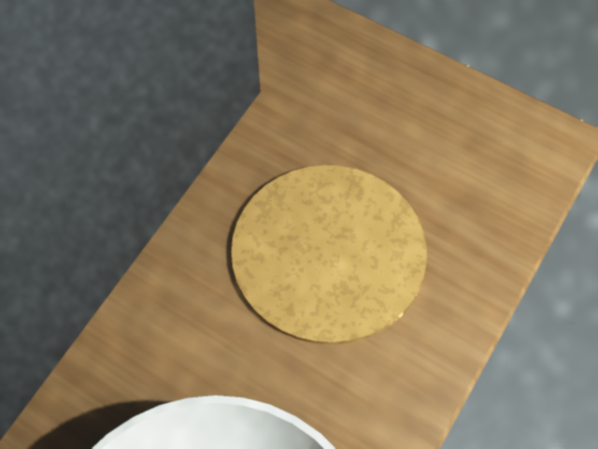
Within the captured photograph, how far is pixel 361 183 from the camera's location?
416mm

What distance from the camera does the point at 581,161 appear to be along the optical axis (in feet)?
1.401

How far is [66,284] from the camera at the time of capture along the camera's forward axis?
0.347 m

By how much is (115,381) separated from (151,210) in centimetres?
8.4

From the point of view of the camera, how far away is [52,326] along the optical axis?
1.160 feet

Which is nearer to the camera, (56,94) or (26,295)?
(56,94)

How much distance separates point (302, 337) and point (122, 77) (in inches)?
5.85

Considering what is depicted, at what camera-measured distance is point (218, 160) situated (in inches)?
16.84

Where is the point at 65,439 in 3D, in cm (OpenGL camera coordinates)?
(-10.6, -9.8, -36.0)

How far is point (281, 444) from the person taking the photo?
1.092 feet

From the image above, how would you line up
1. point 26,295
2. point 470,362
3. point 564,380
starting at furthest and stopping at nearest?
point 564,380
point 470,362
point 26,295

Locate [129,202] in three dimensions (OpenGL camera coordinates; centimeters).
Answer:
(-7.8, 1.0, -36.5)

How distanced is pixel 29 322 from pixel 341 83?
8.61 inches

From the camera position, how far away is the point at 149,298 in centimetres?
39.1

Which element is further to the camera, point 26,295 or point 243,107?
point 243,107

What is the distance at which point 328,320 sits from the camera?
1.251ft

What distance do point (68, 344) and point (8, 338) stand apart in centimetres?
5.5
